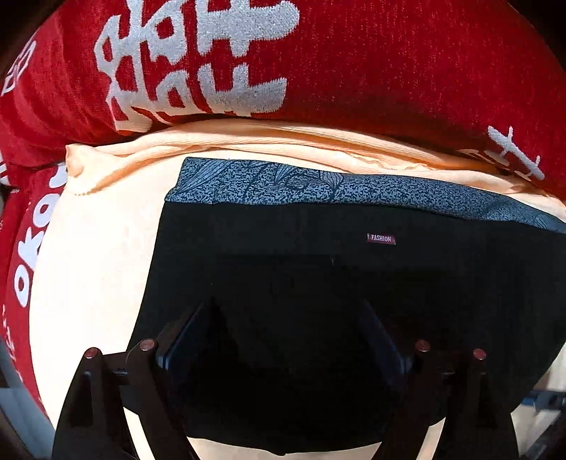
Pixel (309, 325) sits four inches from the camera.
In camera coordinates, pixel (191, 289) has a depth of five inches.
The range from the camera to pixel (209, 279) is five inches.
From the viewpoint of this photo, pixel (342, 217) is five inches away.
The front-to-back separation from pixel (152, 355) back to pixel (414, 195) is three inches.
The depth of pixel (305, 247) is five inches.
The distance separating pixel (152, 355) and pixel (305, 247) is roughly four inches.
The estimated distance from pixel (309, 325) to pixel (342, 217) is three inches.
